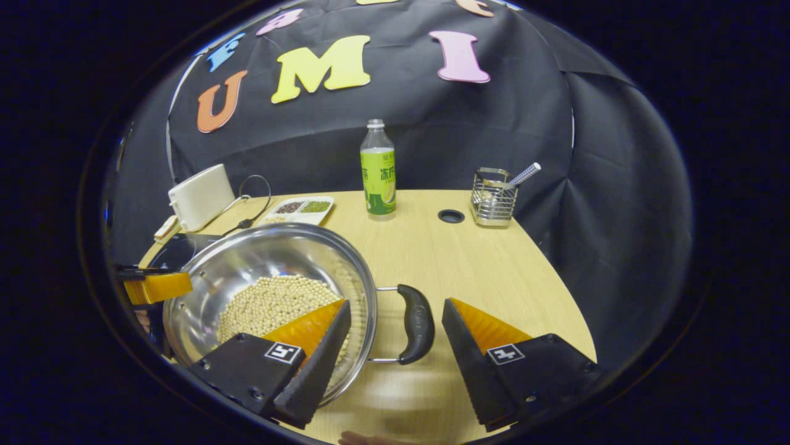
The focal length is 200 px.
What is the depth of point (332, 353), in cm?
8.9
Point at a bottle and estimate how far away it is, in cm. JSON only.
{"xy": [377, 150], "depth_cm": 32.0}
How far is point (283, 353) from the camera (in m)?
0.060
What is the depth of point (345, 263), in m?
0.207
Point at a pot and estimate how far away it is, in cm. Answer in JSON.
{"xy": [289, 248], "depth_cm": 24.8}
